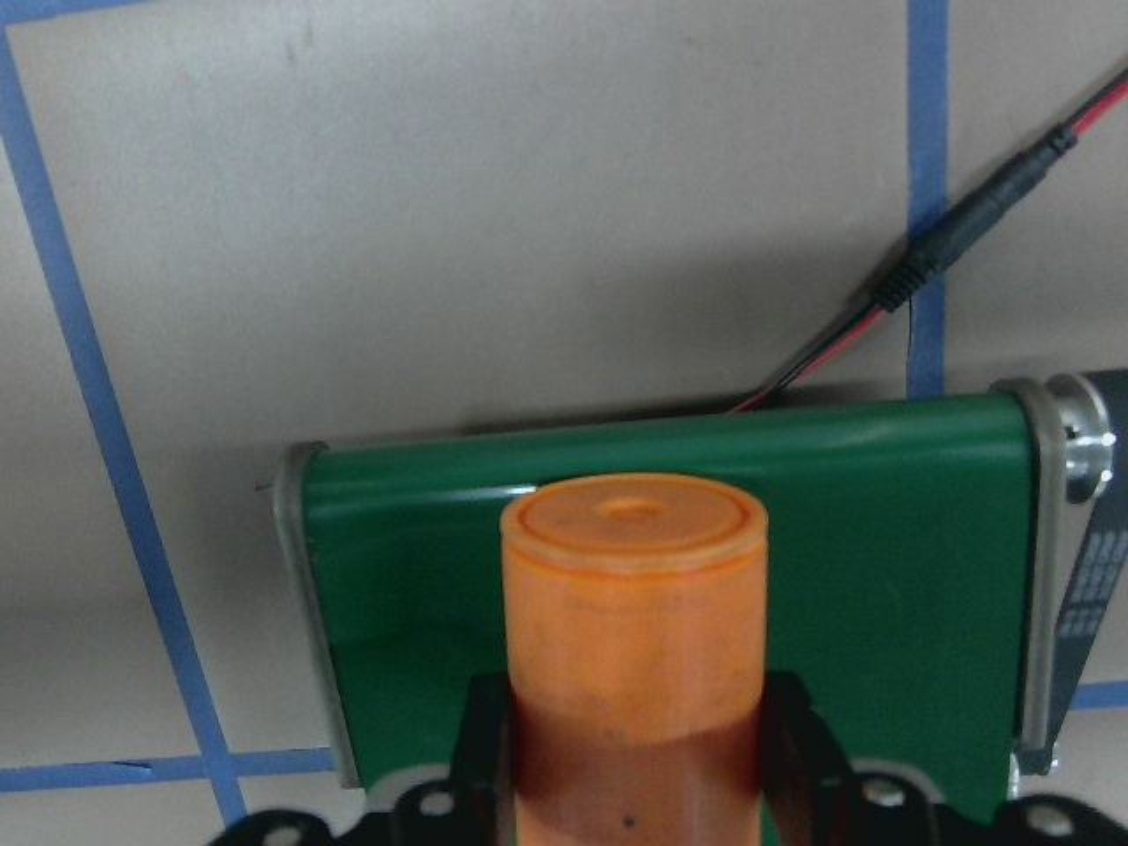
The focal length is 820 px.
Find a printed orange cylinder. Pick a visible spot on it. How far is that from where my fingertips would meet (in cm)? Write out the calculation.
Where the fingertips would meet: at (632, 719), depth ≈ 16.0 cm
Printed orange cylinder: at (637, 571), depth ≈ 12.5 cm
Ahead = object depth − fingertip depth = 12.5 − 16.0 = -3.5 cm
Right of the fingertips ≈ -0.2 cm
Down from the fingertips ≈ -3.5 cm
Straight-line distance = √(ahead² + right² + down²) = √((-3.5)² + (-0.2)² + (-3.5)²) = 5.0 cm
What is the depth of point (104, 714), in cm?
28.1
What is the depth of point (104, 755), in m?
0.287
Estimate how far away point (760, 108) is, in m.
0.212
